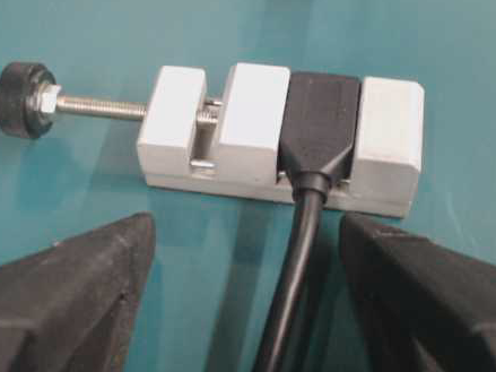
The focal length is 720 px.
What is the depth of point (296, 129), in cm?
16.2
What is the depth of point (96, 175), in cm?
18.7
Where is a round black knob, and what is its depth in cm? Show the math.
Position in the image: (23, 79)
Edges: (21, 137), (27, 62)
Apparent size = sqrt((27 - 21)^2 + (137 - 62)^2) = 75 px
Actual size: about 1.8 cm
Depth = focal length * actual size / apparent size = 720 * 1.8 / 75 = 17.3 cm
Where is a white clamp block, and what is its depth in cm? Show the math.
Position in the image: (165, 140)
Edges: (160, 174), (181, 66)
Apparent size = sqrt((181 - 160)^2 + (174 - 66)^2) = 110 px
Actual size: about 2.8 cm
Depth = focal length * actual size / apparent size = 720 * 2.8 / 110 = 18.3 cm
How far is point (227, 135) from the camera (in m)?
0.162
